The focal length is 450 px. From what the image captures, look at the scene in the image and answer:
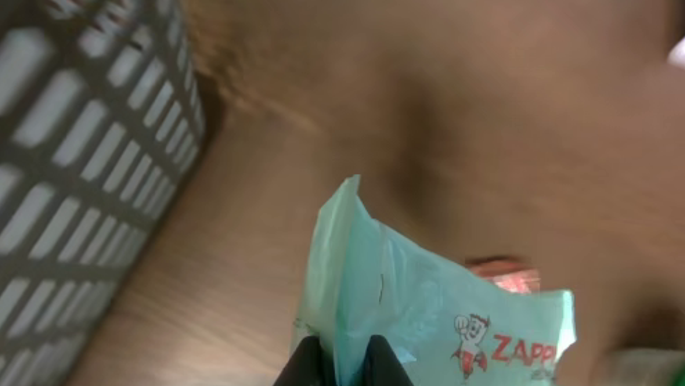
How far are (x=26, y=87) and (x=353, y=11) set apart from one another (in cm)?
32.1

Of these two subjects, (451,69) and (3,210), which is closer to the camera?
(3,210)

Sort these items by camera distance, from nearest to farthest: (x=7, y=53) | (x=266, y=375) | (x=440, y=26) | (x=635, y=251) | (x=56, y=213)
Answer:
(x=7, y=53), (x=56, y=213), (x=266, y=375), (x=635, y=251), (x=440, y=26)

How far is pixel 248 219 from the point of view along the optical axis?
350 mm

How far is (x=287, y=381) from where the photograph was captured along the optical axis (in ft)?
0.238

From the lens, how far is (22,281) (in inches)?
6.86

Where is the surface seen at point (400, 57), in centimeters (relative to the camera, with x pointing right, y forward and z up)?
(5.0, 39.3, 11.7)

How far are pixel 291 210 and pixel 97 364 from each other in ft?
0.588

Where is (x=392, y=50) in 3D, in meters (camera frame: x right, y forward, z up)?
(0.043, 0.394, 0.124)

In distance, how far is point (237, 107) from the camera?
0.372 m

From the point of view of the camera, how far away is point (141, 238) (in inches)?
11.95

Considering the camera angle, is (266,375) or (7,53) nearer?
(7,53)

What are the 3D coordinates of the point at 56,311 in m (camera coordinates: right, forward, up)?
(-0.145, 0.222, -0.060)

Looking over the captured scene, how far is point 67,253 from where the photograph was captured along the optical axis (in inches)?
7.91

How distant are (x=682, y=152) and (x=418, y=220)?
0.241m

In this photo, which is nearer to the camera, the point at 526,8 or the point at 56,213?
the point at 56,213

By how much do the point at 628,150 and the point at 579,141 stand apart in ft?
0.144

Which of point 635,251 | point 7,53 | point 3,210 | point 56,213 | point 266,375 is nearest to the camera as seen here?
point 7,53

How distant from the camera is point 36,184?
0.498ft

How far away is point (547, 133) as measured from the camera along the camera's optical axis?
384mm

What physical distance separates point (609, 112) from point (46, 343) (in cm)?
44.7

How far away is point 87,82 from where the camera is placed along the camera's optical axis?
151 millimetres

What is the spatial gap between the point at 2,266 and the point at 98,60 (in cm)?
8.0
